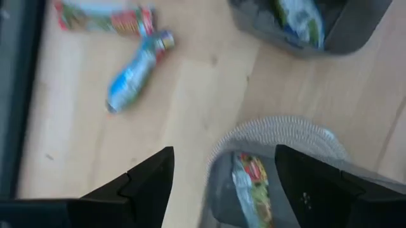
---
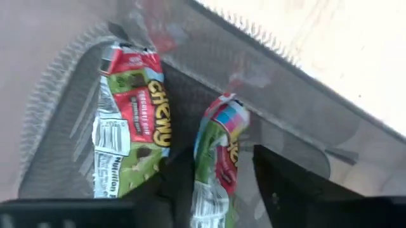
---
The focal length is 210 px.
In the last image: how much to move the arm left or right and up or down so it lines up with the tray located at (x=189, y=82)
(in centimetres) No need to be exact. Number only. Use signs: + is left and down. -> [2, -3]
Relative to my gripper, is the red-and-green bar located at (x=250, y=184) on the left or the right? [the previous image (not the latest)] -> right
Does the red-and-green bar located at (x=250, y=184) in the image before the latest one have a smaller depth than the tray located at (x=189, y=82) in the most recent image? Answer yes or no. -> No.
